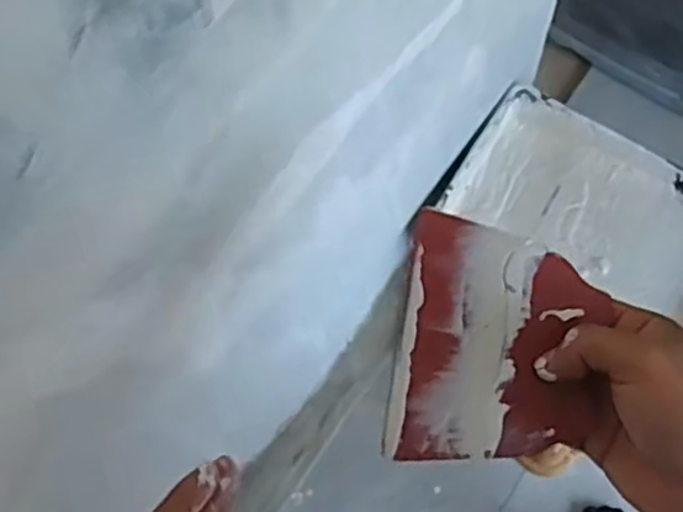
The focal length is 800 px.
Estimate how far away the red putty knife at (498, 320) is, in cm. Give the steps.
Edge pixels: (431, 208), (431, 462)
Real size parallel to the image plane ≈ 12.9 cm
Apparent size = 462 - 208 = 254 px
Distance from the camera = focal length * real size / apparent size = 800 * 12.9 / 254 = 40.6 cm
